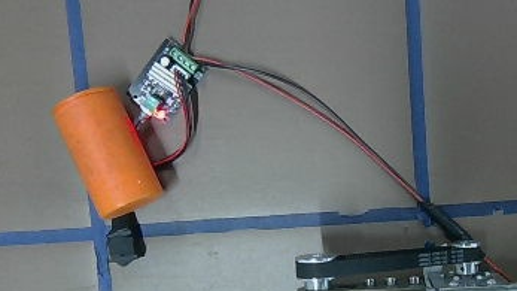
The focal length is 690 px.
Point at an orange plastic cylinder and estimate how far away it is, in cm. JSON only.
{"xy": [96, 129], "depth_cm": 46.0}
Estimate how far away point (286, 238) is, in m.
0.510
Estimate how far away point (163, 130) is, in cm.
50.4
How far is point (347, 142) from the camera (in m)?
0.501
